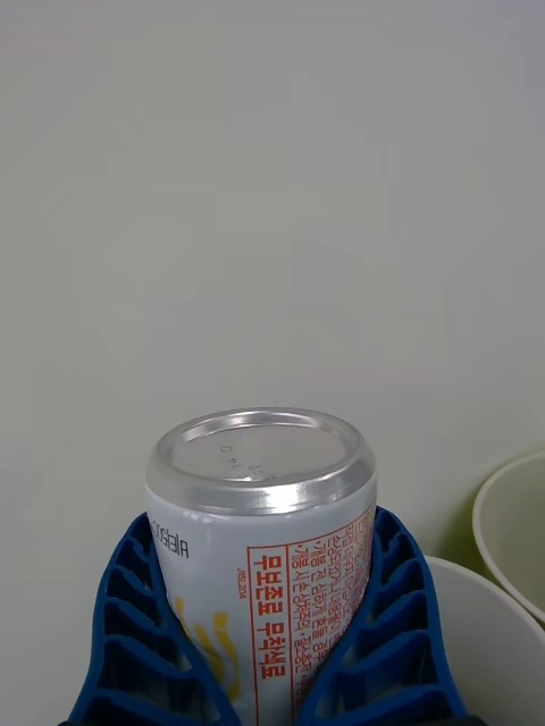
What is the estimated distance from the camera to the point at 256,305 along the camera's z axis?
27.7 centimetres

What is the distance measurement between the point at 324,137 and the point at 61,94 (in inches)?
5.85

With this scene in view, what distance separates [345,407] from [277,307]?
0.097 meters

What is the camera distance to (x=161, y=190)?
240 millimetres

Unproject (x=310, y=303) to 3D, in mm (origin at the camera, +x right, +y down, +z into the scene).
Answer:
(26, -41, 296)

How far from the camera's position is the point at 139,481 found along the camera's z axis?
0.904ft

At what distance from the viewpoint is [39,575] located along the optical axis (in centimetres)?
26.6

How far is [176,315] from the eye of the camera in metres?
0.257

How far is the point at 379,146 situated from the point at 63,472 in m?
0.284

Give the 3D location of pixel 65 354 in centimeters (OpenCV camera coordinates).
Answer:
(-10.9, -0.6, 23.6)

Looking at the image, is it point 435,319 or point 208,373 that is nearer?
point 208,373

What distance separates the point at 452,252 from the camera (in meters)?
0.337

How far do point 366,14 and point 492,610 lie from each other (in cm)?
43.0

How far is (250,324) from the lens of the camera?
0.279m

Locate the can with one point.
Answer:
[262,532]

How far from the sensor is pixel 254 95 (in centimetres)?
24.8

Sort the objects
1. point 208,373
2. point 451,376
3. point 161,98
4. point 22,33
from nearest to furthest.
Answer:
1. point 22,33
2. point 161,98
3. point 208,373
4. point 451,376

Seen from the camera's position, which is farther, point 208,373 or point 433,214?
point 433,214
